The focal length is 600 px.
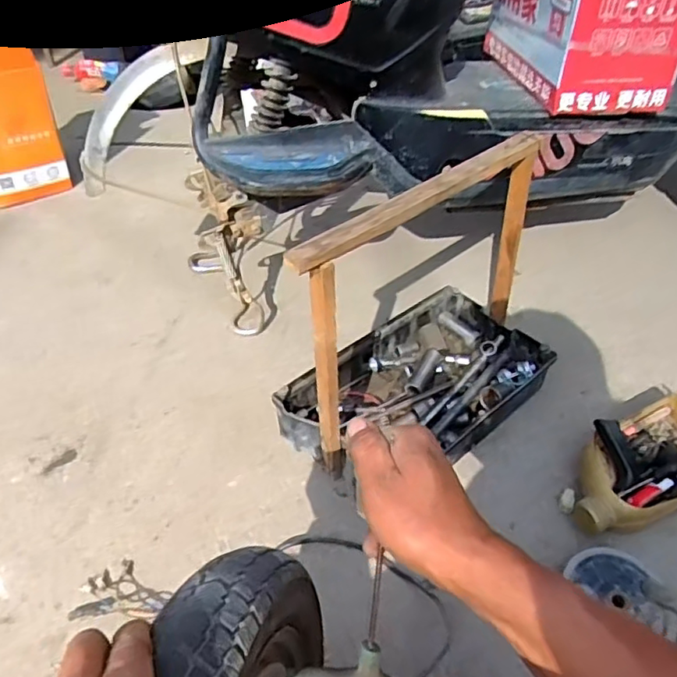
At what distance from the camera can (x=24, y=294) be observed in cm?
101.1

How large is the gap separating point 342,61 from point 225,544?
598 mm

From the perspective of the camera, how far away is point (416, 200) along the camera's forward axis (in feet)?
2.04

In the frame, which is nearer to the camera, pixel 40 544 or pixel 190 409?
pixel 40 544

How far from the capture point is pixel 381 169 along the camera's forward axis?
2.693 ft

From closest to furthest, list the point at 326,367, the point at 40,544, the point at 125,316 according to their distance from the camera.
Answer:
1. the point at 326,367
2. the point at 40,544
3. the point at 125,316

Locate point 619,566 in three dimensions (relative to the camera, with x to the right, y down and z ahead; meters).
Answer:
(0.320, 0.259, 0.665)

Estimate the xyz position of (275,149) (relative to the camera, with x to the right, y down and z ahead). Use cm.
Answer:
(-7.9, -24.2, 77.0)

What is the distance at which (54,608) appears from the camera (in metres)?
0.67

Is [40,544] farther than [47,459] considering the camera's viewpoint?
No

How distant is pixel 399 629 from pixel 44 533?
42.8 centimetres

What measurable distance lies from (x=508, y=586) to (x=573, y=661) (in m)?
0.05

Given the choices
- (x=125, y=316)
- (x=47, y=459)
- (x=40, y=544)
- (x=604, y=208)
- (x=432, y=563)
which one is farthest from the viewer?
(x=604, y=208)

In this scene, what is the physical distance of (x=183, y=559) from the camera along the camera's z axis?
71.2cm

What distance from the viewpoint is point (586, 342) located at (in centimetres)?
88.6

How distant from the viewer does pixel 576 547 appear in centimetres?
72.3

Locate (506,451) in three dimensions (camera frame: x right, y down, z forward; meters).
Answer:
(0.228, 0.152, 0.797)

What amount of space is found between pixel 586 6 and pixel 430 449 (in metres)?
0.65

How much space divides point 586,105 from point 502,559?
2.295ft

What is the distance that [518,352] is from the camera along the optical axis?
886 mm

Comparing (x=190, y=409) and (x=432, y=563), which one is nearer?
(x=432, y=563)

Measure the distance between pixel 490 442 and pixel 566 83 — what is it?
0.50m

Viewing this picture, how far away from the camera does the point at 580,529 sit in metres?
0.73
